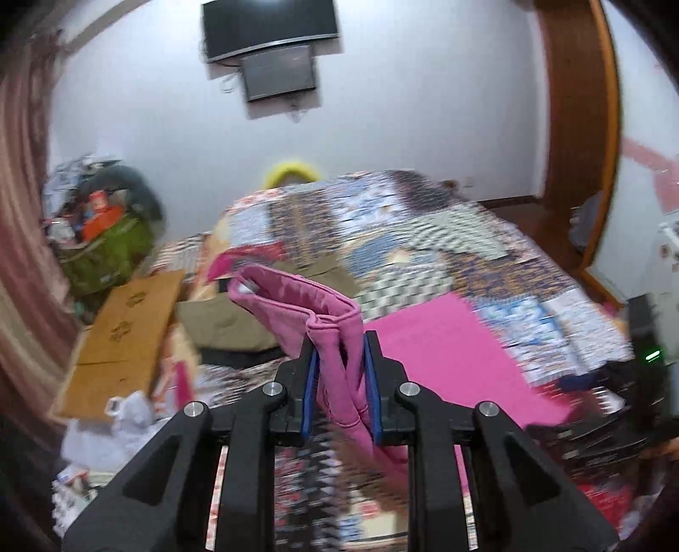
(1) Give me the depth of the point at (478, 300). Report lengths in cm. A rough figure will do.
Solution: 39 centimeters
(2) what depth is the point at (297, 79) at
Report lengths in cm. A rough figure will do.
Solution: 108 centimeters
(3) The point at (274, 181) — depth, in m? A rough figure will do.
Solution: 1.45 meters
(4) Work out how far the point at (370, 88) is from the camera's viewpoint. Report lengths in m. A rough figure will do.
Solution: 1.24 meters
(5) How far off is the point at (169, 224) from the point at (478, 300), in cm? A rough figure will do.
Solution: 175 centimeters
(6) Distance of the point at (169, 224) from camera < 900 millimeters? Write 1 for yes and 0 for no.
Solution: 0
